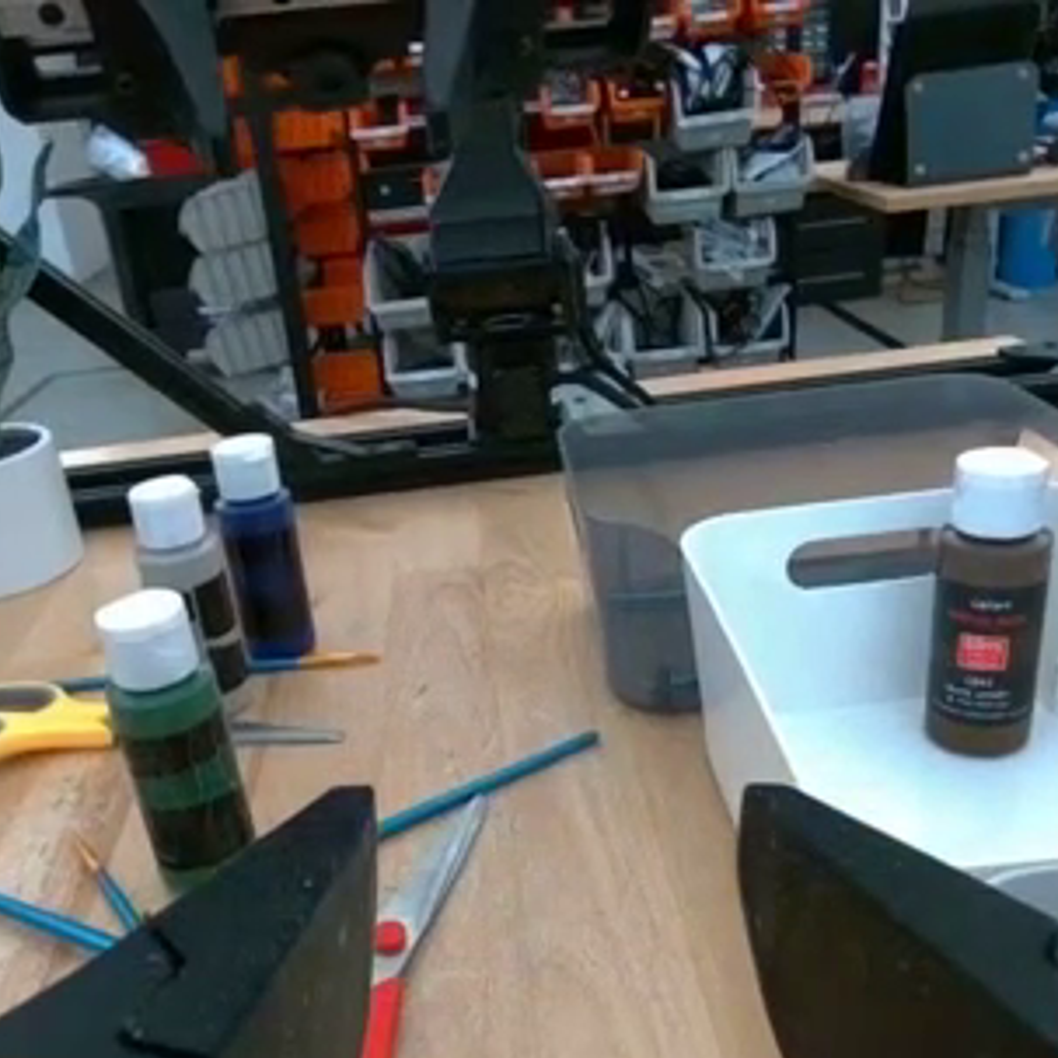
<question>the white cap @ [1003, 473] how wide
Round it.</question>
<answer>roughly 3 cm</answer>
